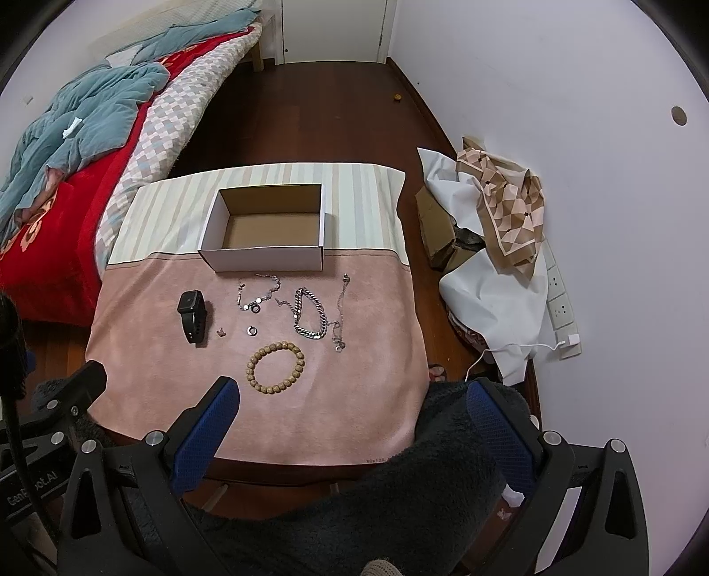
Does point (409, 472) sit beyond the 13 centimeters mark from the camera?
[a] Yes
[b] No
a
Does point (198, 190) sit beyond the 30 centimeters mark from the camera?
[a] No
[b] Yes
b
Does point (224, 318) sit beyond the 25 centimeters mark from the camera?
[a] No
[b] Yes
b
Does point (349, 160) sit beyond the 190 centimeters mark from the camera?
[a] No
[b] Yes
a
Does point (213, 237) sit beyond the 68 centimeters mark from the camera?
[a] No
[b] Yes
a
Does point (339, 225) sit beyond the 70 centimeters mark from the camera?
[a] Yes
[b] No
b
